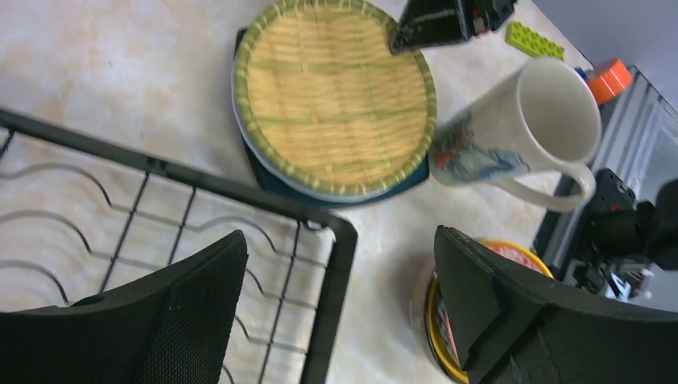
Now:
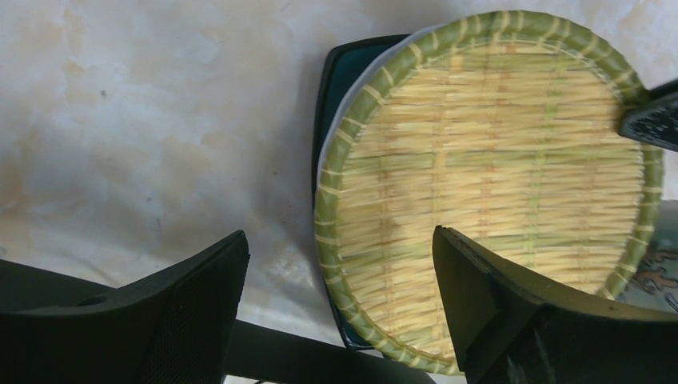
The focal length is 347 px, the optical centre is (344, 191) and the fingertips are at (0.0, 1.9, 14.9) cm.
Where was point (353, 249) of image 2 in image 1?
[262, 111]
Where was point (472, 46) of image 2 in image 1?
[305, 7]
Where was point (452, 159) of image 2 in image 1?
[312, 68]
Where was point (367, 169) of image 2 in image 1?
[264, 68]
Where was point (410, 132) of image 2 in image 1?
[284, 51]
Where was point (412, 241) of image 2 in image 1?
[298, 112]
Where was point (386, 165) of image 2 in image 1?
[275, 67]
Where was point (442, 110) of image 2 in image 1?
[299, 40]
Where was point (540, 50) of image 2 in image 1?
[342, 10]
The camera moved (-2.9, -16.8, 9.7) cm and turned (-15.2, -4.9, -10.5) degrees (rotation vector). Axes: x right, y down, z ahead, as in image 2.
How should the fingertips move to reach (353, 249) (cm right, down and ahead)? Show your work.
Match in image 1: (262, 111)
Lens distortion: small
Without the rotation = (262, 111) rotated by (15.2, 4.9, 10.5) degrees = (312, -5)
Shift in y = -5 − 249 = -254 px
Pixels from centre = -5 − 191 = -196 px
Depth = (focal length × move down − pixels from centre × move ahead) ÷ shift = (347 × (-16.8) − (-196) × 9.7) ÷ (-254) = (-5829.6 − (-1901.2)) ÷ (-254) = -3928.4 ÷ (-254) = 15.5 cm
Right of the camera = (x − centre x) × depth ÷ focal length = (353 − 344) × 15.5 ÷ 347 = 0.4 cm
Down from the camera = (y − centre y) × depth ÷ focal length = (249 − 191) × 15.5 ÷ 347 = 2.6 cm
From the fingertips = (right, down, depth) − fingertips = (0.4, 2.6, 15.5) − (0.0, 1.9, 14.9) = (0.4, 0.7, 0.6) cm
Between the fingers? yes
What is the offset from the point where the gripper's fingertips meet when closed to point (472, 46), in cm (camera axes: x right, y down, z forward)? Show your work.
Match in image 1: (305, 7)
Lens distortion: small
Without the rotation = (305, 7) rotated by (15.2, 4.9, 10.5) degrees = (381, -135)
Shift in y = -135 − 46 = -181 px
Pixels from centre = -135 − 191 = -326 px
Depth = (focal length × move down − pixels from centre × move ahead) ÷ shift = (347 × (-16.8) − (-326) × 9.7) ÷ (-181) = (-5829.6 − (-3162.2)) ÷ (-181) = -2667.4 ÷ (-181) = 14.7 cm
Right of the camera = (x − centre x) × depth ÷ focal length = (472 − 344) × 14.7 ÷ 347 = 5.4 cm
Down from the camera = (y − centre y) × depth ÷ focal length = (46 − 191) × 14.7 ÷ 347 = -6.1 cm
From the fingertips = (right, down, depth) − fingertips = (5.4, -6.1, 14.7) − (0.0, 1.9, 14.9) = (5.4, -8.0, -0.2) cm
Between the fingers? no
